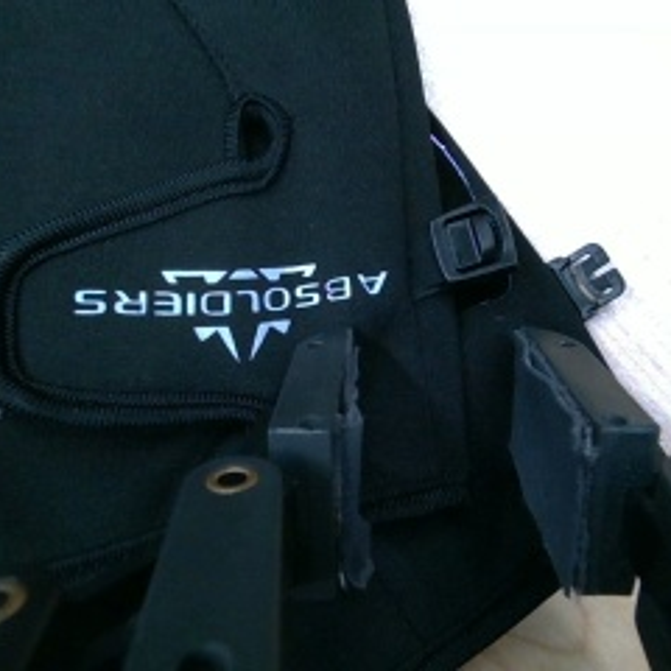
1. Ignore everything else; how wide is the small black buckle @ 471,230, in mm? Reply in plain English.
Probably around 12 millimetres.
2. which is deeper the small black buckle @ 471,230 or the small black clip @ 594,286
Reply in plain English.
That would be the small black clip.
